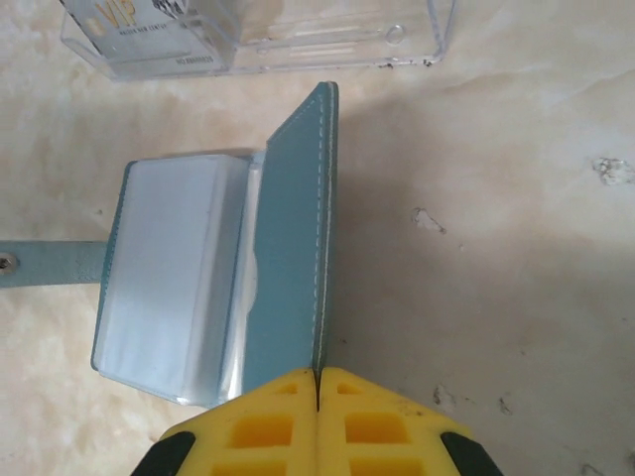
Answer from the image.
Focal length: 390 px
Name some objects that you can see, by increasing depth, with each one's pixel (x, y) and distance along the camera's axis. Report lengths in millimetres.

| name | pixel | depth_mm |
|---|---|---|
| VIP card | [121, 31] | 192 |
| clear plastic box | [124, 40] | 196 |

